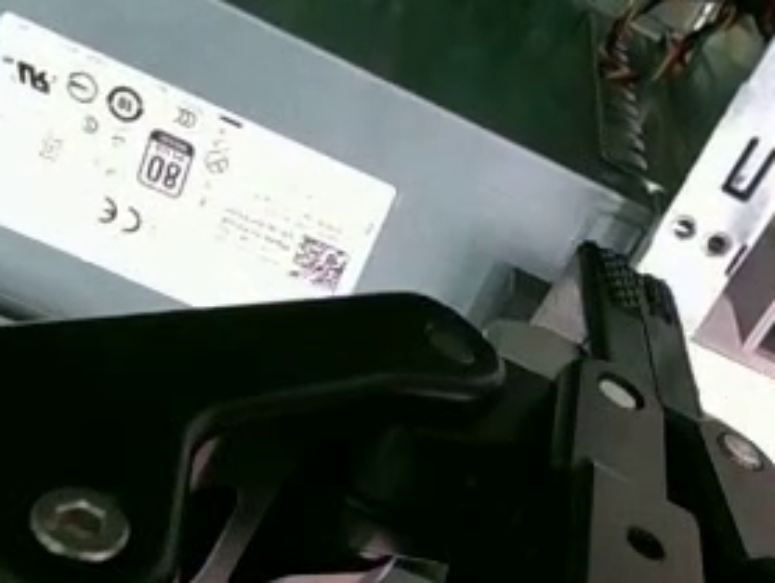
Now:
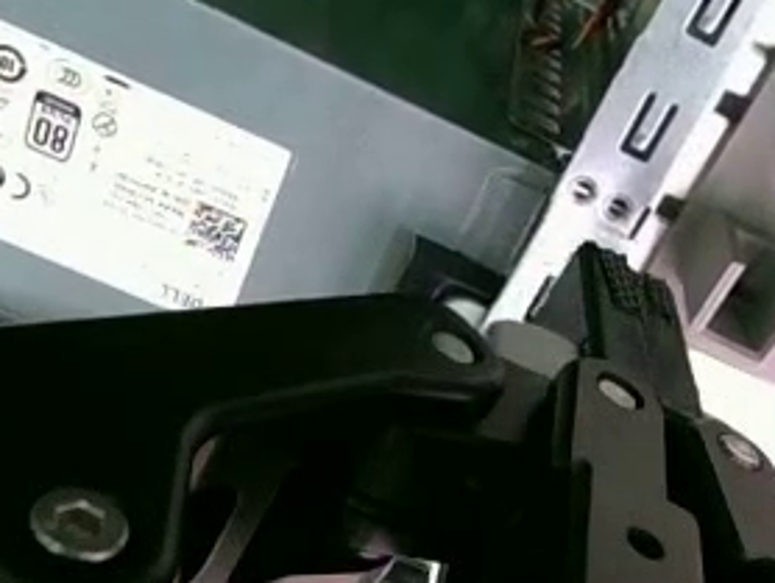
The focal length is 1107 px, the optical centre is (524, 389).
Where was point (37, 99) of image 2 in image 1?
[152, 137]
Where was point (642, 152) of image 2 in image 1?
[742, 192]
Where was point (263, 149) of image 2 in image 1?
[369, 185]
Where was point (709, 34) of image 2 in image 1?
out of view
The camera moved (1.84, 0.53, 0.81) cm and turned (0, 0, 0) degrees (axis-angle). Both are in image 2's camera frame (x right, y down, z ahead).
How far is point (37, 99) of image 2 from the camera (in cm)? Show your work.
Match in image 1: (152, 137)
Lens distortion: small
Without the rotation = (152, 137) rotated by (0, 0, 0) degrees = (152, 137)
Shift in x = 152 - 37 = 115 px
Pixels from centre = 152 - 524 = -372 px
Depth = (focal length * move right - pixels from centre * move ahead) / shift = (1107 * 1.84 - (-372) * 0.81) / 115 = (2036.88 - (-301.32)) / 115 = 2338.2 / 115 = 20.3 cm
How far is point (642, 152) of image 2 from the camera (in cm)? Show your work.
Match in image 1: (742, 192)
Lens distortion: small
Without the rotation = (742, 192) rotated by (0, 0, 0) degrees = (742, 192)
Shift in x = 742 - 642 = 100 px
Pixels from centre = 742 - 524 = 218 px
Depth = (focal length * move right - pixels from centre * move ahead) / shift = (1107 * 1.84 - 218 * 0.81) / 100 = (2036.88 - 176.58) / 100 = 1860.3 / 100 = 18.6 cm
